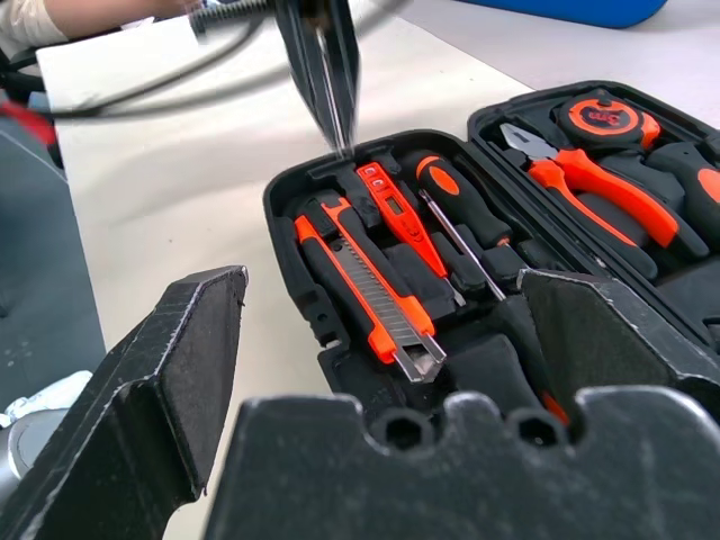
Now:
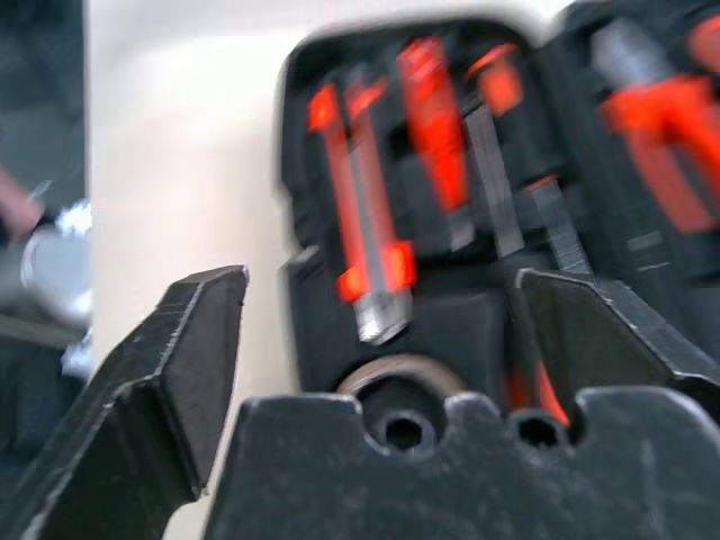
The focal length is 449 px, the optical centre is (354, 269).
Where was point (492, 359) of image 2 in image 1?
[525, 385]
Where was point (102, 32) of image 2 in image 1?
[87, 205]
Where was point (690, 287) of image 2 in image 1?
[651, 287]
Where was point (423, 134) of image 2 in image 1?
[398, 223]
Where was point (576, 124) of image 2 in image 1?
[516, 191]
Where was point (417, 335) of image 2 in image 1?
[457, 383]
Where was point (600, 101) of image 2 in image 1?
[526, 173]
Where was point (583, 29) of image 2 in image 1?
[490, 126]
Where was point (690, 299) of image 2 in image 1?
[655, 295]
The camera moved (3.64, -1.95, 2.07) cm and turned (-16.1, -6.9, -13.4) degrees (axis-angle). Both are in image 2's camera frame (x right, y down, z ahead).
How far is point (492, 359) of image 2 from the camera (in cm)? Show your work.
Match in image 1: (525, 385)
Lens distortion: small
Corrected for the turn = (525, 385) rotated by (16.1, 6.9, 13.4) degrees = (563, 303)
Disparity in x = 563 - 492 = 71 px
Pixels from centre = 563 - 354 = 209 px
Depth = (focal length * move right - pixels from centre * move ahead) / disparity = (449 * 3.64 - 209 * 2.07) / 71 = (1634.36 - 432.63) / 71 = 1201.73 / 71 = 16.9 cm
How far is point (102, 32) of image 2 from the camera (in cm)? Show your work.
Match in image 1: (87, 205)
Lens distortion: small
Corrected for the turn = (87, 205) rotated by (16.1, 6.9, 13.4) degrees = (170, 18)
Disparity in x = 170 - 102 = 68 px
Pixels from centre = 170 - 354 = -184 px
Depth = (focal length * move right - pixels from centre * move ahead) / disparity = (449 * 3.64 - (-184) * 2.07) / 68 = (1634.36 - (-380.88)) / 68 = 2015.24 / 68 = 29.6 cm
